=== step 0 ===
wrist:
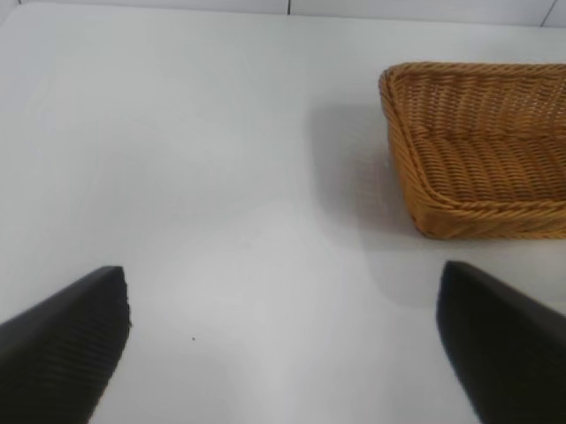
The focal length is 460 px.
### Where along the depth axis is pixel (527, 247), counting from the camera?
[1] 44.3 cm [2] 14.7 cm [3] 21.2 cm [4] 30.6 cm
[1]

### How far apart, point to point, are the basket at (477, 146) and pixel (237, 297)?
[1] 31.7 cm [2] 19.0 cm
[1]

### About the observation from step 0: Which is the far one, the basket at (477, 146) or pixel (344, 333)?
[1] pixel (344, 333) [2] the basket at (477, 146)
[2]

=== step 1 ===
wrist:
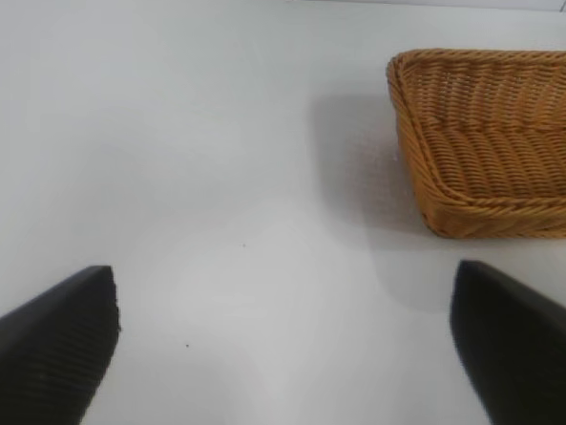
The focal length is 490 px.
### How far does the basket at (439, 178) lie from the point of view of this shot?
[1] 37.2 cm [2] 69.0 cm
[1]

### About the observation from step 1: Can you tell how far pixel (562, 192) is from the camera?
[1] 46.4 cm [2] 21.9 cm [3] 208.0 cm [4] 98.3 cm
[1]

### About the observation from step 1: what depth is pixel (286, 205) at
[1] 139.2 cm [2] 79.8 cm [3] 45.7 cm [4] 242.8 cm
[3]

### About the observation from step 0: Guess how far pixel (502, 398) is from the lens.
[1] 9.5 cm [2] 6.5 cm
[1]

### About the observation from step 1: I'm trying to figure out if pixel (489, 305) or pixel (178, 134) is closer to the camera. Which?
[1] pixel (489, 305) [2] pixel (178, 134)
[1]

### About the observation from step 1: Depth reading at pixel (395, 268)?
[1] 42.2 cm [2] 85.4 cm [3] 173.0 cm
[1]

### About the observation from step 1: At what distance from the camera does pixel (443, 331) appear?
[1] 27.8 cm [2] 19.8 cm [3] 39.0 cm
[3]

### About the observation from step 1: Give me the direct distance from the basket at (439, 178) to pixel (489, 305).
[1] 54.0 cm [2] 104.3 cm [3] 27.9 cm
[3]

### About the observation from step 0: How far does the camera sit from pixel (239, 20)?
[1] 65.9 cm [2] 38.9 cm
[1]

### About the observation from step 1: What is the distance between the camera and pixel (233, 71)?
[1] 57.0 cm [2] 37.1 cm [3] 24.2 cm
[1]

